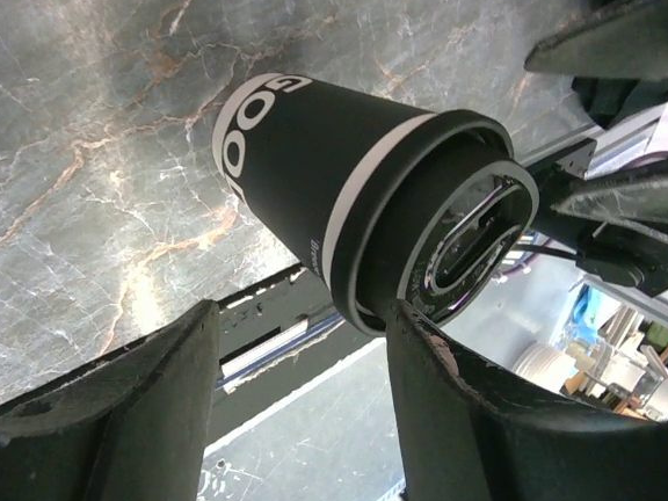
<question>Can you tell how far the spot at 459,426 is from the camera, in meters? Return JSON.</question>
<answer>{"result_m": 0.080}</answer>
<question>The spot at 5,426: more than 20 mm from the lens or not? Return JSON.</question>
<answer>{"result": true}</answer>
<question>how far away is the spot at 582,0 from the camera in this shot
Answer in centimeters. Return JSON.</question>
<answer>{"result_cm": 39.1}</answer>
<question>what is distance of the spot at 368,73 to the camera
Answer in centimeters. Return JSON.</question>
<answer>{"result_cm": 27.5}</answer>
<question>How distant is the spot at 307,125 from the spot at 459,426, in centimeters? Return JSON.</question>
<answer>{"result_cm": 13.7}</answer>
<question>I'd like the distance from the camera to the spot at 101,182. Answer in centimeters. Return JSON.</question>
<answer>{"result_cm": 20.3}</answer>
